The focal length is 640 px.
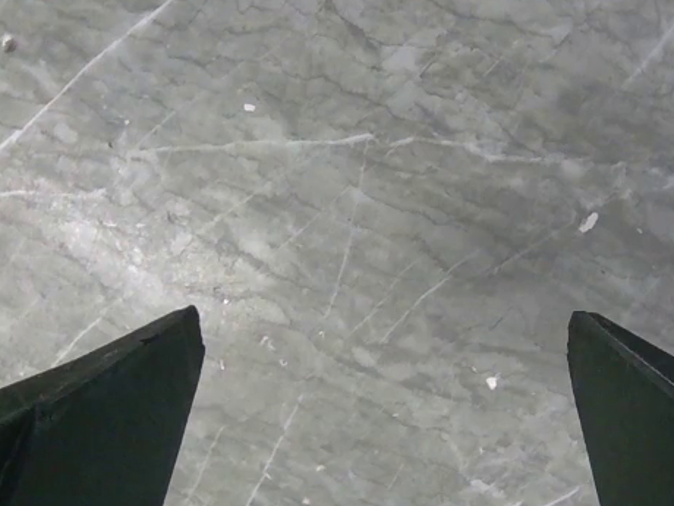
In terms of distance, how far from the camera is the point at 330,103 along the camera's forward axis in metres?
0.231

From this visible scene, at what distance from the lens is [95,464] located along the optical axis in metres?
0.105

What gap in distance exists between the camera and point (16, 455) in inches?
3.35

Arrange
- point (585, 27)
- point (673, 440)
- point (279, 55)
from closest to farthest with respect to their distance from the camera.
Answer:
point (673, 440) → point (585, 27) → point (279, 55)

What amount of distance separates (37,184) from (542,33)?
0.653ft

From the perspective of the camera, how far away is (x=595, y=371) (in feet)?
0.401

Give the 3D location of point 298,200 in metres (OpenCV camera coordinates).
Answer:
(-0.014, -0.020, 0.238)

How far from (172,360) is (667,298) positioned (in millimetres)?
169

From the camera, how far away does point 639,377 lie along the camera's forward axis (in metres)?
0.098

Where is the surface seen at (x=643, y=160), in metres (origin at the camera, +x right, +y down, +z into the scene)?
(0.106, -0.032, 0.209)

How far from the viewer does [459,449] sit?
9.34 inches

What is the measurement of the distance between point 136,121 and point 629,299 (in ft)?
0.634

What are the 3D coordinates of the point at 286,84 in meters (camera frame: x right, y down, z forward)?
(-0.018, -0.061, 0.234)

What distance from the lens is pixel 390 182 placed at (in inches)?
9.05

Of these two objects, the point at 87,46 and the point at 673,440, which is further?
the point at 87,46

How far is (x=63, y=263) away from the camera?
26.3cm

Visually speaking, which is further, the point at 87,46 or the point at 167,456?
the point at 87,46

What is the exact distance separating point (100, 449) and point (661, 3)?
0.210m

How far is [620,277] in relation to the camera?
0.709ft

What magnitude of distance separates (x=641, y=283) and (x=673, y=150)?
0.048 m

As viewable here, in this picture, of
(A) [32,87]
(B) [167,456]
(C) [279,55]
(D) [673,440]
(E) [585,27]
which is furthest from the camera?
(A) [32,87]

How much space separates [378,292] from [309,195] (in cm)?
4.4
